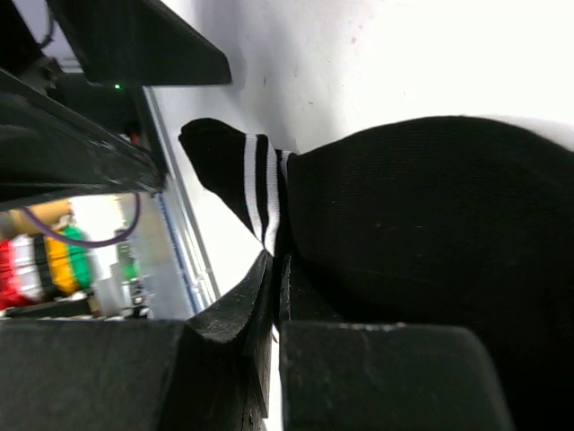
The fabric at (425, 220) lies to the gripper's right.
